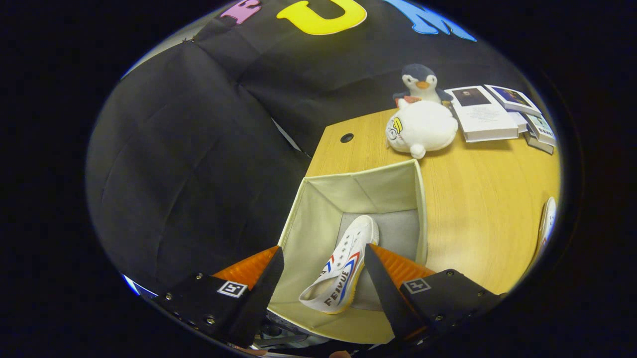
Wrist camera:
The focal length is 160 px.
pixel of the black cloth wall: (199,144)
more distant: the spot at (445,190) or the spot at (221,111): the spot at (221,111)
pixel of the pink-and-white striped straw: can't see any pink-and-white striped straw
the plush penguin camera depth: 28cm
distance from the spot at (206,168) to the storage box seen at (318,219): 60cm
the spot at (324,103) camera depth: 69cm
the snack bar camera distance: not in view
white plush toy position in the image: (422,128)
